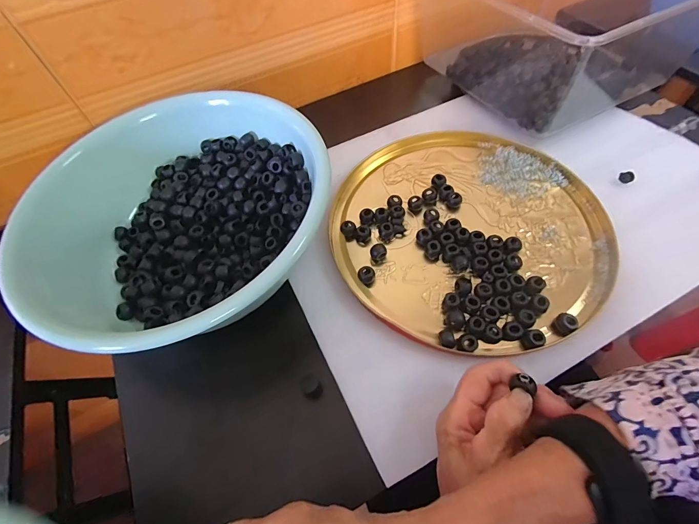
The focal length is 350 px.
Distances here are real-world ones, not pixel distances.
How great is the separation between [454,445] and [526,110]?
401mm

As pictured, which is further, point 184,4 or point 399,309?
point 184,4

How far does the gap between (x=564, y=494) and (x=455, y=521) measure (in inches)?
2.32

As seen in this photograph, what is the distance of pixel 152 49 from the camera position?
413 millimetres

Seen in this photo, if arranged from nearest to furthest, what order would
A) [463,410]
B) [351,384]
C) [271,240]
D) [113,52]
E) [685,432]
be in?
[685,432]
[463,410]
[351,384]
[271,240]
[113,52]

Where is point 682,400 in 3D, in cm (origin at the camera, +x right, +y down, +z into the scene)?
(17.9, 7.4, 18.8)

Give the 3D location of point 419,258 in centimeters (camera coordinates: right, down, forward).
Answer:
(7.5, -0.4, 37.2)

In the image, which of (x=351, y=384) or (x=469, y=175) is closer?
(x=351, y=384)

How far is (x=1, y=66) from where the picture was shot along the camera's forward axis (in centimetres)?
36.1

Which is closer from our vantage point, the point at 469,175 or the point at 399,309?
the point at 399,309

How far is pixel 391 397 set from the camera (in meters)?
0.30

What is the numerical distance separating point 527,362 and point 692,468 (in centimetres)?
13.7

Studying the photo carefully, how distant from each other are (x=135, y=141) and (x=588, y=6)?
81.7 cm

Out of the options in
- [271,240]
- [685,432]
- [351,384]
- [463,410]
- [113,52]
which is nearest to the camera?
[685,432]

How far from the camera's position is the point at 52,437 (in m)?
0.45

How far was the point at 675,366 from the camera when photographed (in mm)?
210

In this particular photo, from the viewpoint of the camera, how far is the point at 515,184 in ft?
1.35

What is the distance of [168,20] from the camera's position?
0.40 meters

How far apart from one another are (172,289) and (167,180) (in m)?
0.16

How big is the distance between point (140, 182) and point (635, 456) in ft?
1.68

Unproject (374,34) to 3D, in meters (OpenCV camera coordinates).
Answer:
(0.039, -0.354, 0.529)

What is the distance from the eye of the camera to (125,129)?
0.39 metres

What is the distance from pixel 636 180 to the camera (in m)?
0.41
